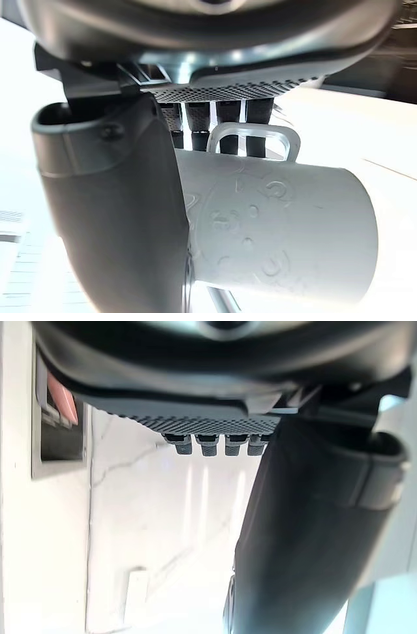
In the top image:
* **the spot at (177,123)/the spot at (327,173) farther from lens:** the spot at (177,123)
* **more remote of the spot at (154,21) and the spot at (175,97):** the spot at (175,97)
* **the spot at (241,210) camera depth:** 3.1 inches
* **the spot at (290,86) depth:** 3.0 inches
* **distance from the spot at (241,210) to the spot at (327,173):** 1.6 inches
* **the spot at (186,202) distance to camera:** 3.3 inches
* **range the spot at (175,97) to the spot at (290,86):** 2.0 inches
